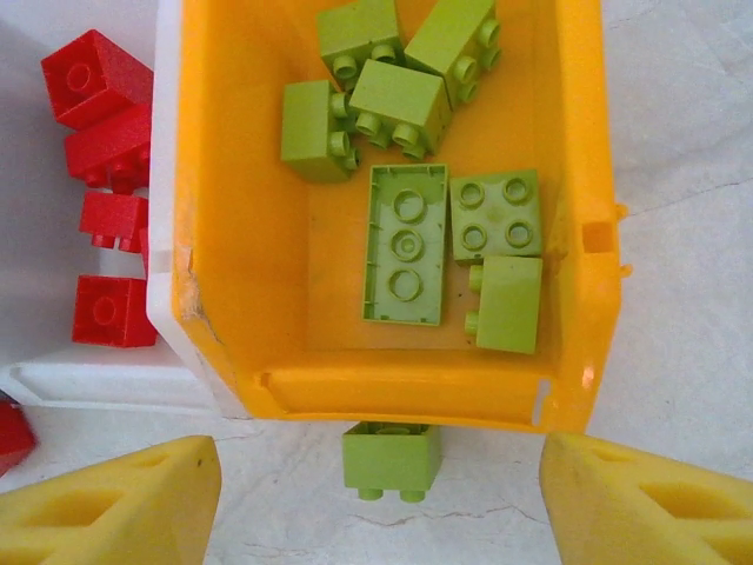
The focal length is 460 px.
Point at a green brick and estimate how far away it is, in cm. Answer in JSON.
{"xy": [453, 46], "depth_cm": 16.5}
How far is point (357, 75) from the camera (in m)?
0.186
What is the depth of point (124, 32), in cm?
20.3
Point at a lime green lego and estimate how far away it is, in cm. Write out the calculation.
Location: (502, 324)
Edges: (499, 350), (507, 257)
Size in the image = sqrt((507 - 499)^2 + (350 - 257)^2) = 93 px
Real size ≈ 3.1 cm
Depth = focal length * real size / size in the image = 460 * 3.1 / 93 = 15.3 cm
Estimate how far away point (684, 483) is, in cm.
6.9
